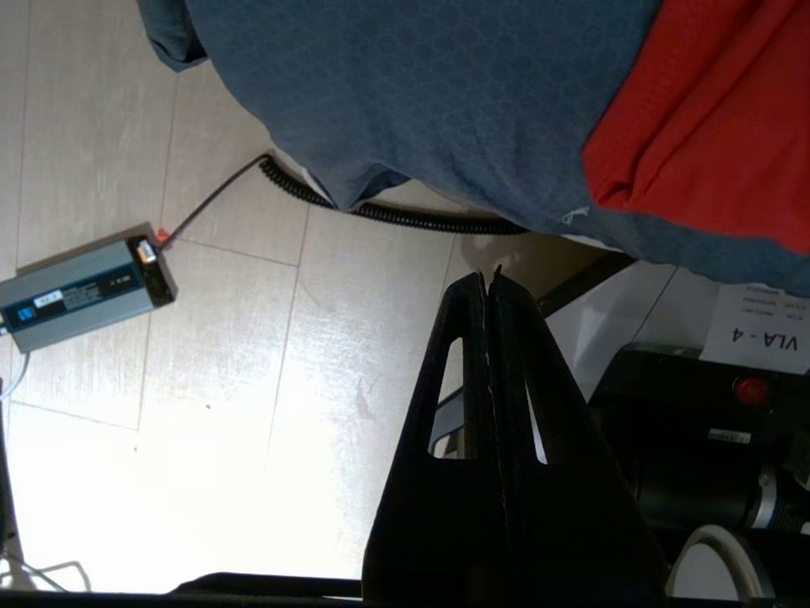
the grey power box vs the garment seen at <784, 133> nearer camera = garment
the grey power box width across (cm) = 10.2
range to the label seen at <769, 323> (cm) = 47.7
